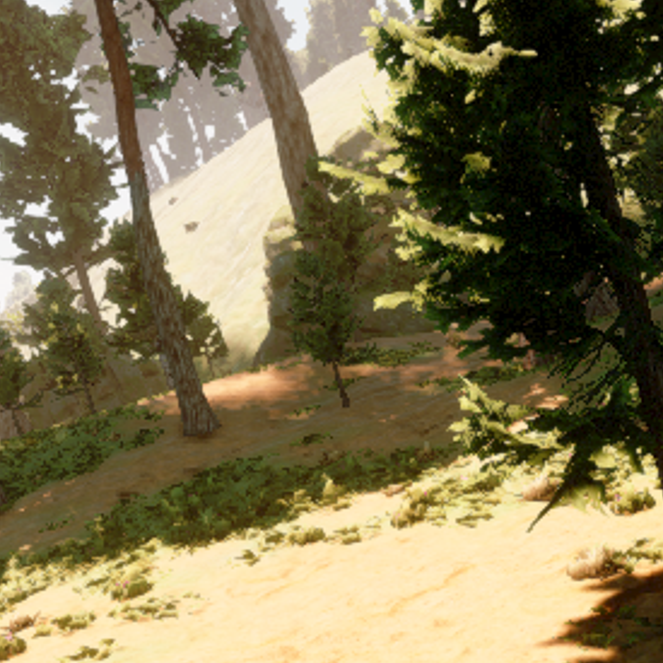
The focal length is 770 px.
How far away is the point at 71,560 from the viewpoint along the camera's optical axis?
41.2 feet

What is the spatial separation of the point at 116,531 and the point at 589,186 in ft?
35.8

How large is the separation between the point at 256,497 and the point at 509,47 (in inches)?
423

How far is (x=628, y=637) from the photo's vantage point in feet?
17.9

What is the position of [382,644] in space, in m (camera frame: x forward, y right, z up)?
(6.62, 0.44, -2.82)

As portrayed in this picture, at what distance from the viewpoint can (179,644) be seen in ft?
25.7

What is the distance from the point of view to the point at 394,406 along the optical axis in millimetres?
17582

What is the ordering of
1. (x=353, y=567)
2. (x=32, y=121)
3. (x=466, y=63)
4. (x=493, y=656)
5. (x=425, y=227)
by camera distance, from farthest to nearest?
1. (x=32, y=121)
2. (x=353, y=567)
3. (x=493, y=656)
4. (x=425, y=227)
5. (x=466, y=63)

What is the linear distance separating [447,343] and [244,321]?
2113 centimetres

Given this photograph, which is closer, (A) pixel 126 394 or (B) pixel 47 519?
(B) pixel 47 519

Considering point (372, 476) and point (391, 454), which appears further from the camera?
point (391, 454)

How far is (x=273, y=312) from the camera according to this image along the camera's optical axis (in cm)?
3038

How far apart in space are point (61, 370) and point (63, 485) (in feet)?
25.4

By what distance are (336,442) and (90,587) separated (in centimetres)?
631

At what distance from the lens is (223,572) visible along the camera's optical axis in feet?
33.2

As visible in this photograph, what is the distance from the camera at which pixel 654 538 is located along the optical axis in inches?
289

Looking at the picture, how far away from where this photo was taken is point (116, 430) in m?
20.1

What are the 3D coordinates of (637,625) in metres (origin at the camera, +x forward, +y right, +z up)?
(5.68, 2.28, -2.23)

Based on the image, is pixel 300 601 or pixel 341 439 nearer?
pixel 300 601

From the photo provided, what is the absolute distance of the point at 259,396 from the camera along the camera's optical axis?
804 inches

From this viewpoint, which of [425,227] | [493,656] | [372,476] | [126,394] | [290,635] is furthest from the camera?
[126,394]

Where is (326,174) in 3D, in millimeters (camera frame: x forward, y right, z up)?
(25775, -256, 4872)

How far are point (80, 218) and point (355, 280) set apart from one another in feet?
53.5
